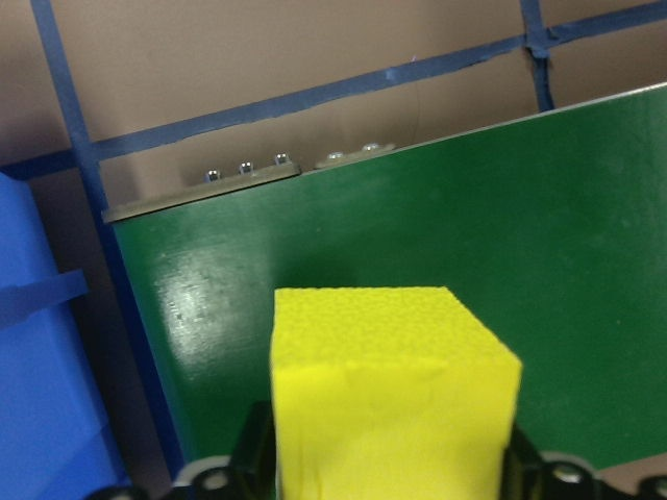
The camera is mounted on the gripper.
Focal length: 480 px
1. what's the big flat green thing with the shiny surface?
It looks like a green board or panel with small metal hardware along one edge.
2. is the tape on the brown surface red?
No, the tape on the brown surface is blue.
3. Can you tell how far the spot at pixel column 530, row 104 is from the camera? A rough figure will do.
Approximately 25 centimetres
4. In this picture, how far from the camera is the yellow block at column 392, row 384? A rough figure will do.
Approximately 12 centimetres
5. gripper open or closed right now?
Partly open, around a block
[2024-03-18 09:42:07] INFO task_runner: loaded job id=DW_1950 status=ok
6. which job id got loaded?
DW_1950
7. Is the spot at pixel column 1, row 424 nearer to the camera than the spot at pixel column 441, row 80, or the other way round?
The spot at pixel column 1, row 424
